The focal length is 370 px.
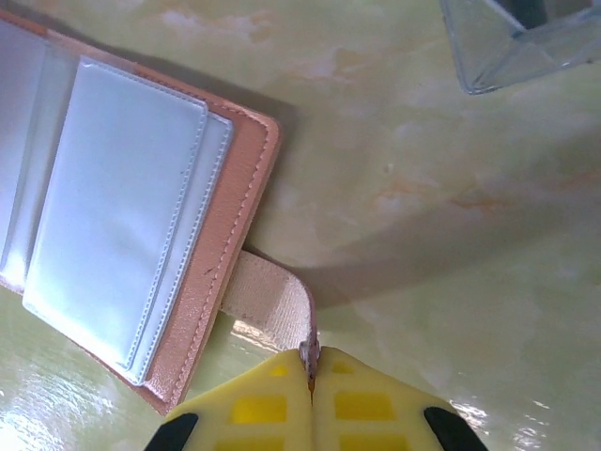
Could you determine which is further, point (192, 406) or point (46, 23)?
point (46, 23)

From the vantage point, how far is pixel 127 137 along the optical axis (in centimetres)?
11.9

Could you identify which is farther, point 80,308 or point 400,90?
point 80,308

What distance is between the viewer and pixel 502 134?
93mm

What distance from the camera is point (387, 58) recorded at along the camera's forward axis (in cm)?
10.0

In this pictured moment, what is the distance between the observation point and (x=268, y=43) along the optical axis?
111mm

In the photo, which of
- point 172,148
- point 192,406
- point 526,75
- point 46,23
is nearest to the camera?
point 192,406

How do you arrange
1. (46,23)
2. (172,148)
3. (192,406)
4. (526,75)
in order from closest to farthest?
1. (192,406)
2. (526,75)
3. (172,148)
4. (46,23)

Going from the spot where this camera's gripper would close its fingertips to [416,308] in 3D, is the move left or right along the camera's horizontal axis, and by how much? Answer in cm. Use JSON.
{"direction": "right", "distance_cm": 3.0}

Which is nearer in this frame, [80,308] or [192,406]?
[192,406]

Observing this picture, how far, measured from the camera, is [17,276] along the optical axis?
0.14m

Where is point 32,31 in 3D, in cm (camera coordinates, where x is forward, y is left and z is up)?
(13.4, 10.0, 7.2)

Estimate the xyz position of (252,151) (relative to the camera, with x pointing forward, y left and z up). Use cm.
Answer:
(11.0, 1.5, 2.2)

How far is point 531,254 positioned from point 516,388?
3.7 cm

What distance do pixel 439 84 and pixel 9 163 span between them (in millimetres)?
157

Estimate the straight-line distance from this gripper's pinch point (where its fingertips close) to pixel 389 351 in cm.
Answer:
2.8

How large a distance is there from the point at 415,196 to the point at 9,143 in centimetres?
15.1

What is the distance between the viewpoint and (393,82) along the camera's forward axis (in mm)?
100

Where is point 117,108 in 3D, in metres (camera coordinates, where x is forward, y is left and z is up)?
(0.120, 0.061, 0.039)

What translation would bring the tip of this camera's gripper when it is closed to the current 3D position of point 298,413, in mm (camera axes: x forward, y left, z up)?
(-30, 3, 4)

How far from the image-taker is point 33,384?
0.16 meters

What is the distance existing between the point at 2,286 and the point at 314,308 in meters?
0.15

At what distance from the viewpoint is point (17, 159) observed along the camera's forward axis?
139mm

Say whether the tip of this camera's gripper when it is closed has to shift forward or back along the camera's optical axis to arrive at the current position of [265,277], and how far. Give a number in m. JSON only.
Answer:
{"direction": "forward", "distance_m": 0.024}

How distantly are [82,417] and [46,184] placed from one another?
9.8cm

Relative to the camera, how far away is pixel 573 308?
91 millimetres
